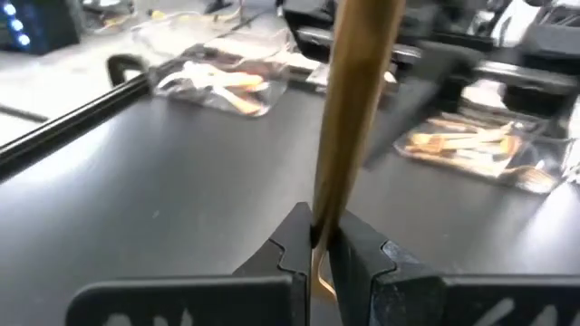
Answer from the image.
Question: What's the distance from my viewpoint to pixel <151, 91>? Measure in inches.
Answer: 21.0 in

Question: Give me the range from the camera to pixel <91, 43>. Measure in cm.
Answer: 294.3 cm

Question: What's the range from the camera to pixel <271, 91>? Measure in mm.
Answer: 544 mm

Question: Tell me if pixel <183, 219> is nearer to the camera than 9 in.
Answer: no

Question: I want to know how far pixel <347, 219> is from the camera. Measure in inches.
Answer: 3.4 in

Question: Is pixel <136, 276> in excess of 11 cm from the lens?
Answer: yes

